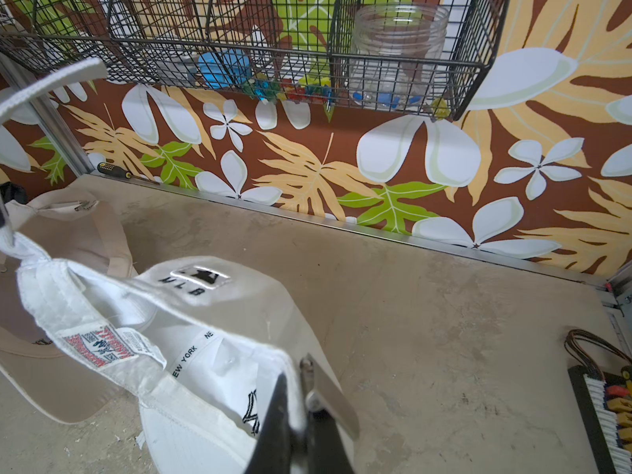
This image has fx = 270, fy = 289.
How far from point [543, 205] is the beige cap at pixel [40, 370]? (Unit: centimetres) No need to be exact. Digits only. 69
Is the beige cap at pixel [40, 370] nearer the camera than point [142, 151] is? Yes.
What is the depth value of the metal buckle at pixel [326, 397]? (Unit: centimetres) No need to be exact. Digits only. 8
